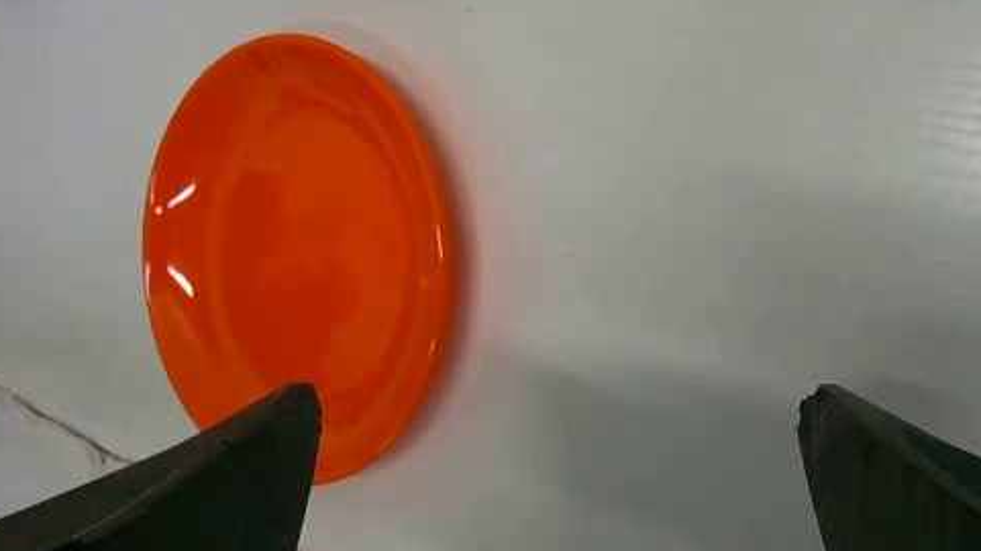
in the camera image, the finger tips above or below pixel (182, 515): above
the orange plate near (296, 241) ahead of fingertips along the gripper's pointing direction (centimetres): 11.2
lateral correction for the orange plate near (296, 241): left
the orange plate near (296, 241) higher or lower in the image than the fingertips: higher
